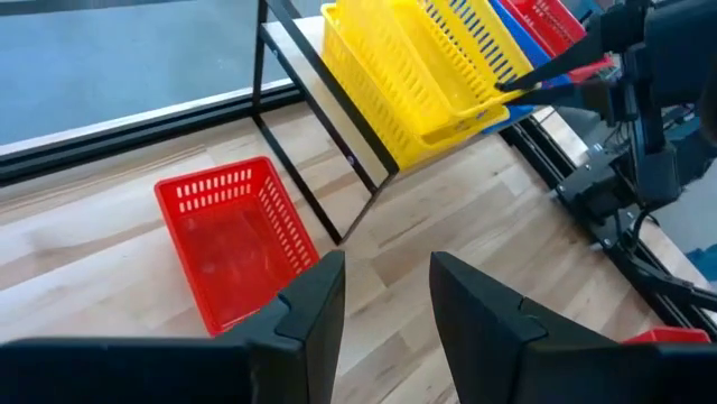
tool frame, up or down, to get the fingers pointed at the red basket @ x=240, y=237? down
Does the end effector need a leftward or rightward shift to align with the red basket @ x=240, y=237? left
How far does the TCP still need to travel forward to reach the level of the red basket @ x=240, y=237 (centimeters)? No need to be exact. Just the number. 26
